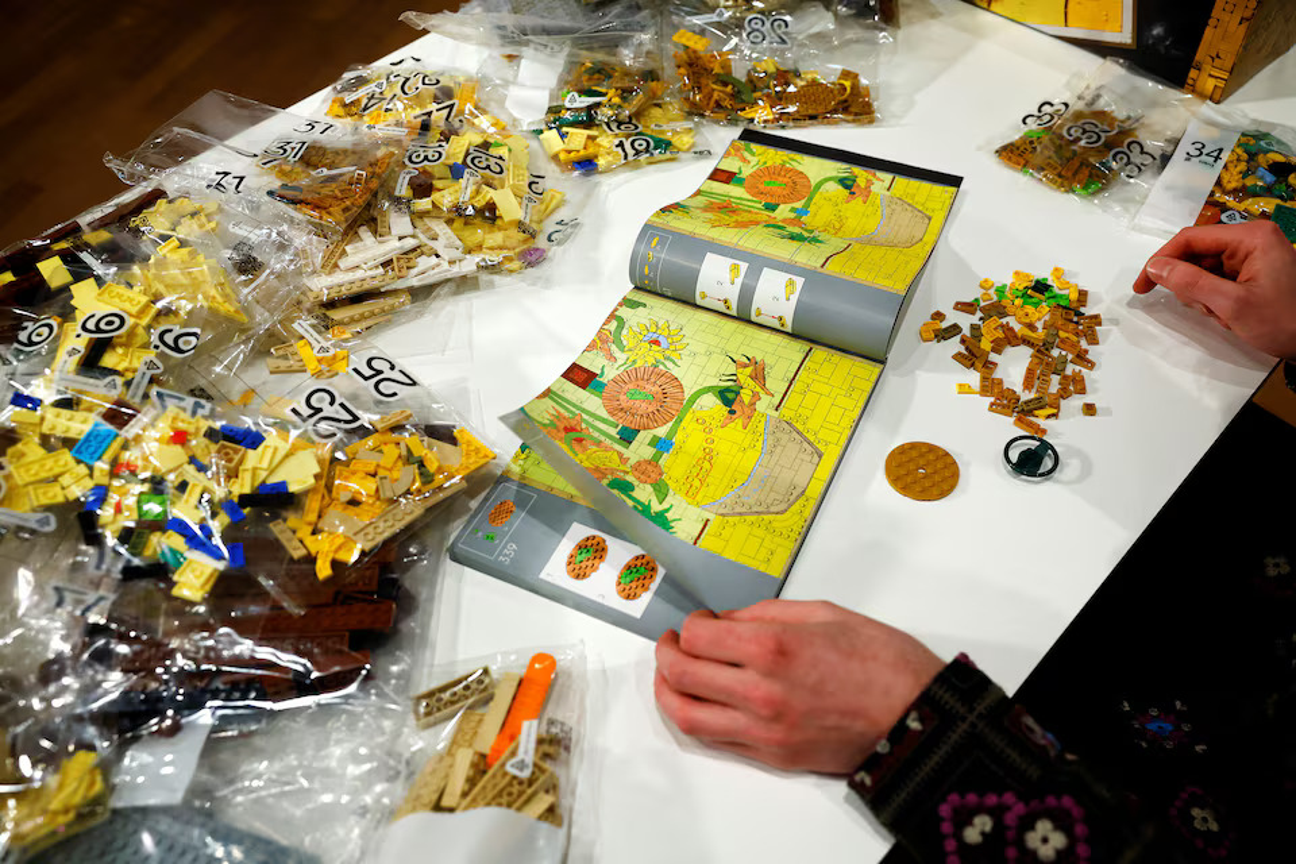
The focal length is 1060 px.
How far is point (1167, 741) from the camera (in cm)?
61.9
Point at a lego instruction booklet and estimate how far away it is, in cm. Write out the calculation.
Pixel: (714, 390)
Opposite edges: (560, 601), (880, 164)
Apparent span = √((880 − 560)² + (601 − 164)²) = 542 px
True span ≈ 35.0 cm
Depth = focal length × true span / apparent span = 1060 × 35.0 / 542 = 68.5 cm
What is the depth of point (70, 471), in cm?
61.8
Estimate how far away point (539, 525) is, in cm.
64.1
